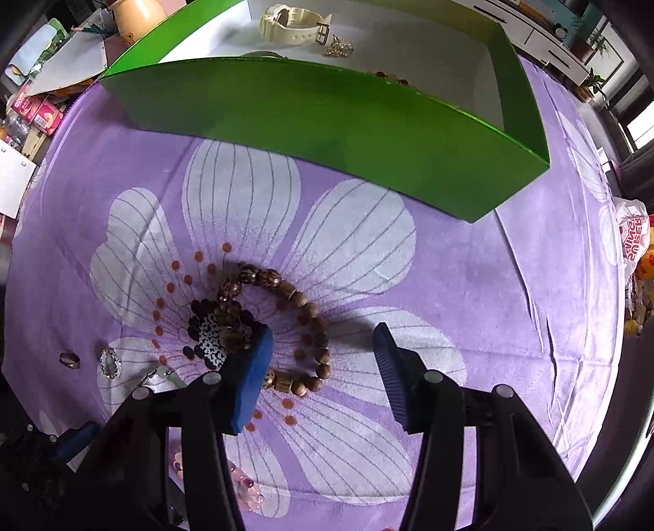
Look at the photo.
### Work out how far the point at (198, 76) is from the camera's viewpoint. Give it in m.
around 0.086 m

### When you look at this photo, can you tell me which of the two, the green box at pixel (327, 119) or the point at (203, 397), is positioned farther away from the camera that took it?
the green box at pixel (327, 119)

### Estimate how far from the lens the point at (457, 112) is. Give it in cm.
around 6.8 cm

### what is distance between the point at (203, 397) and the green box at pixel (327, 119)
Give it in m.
around 0.120 m

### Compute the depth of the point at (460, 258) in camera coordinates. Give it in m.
around 0.133 m

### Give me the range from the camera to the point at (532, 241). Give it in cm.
around 13.5 cm

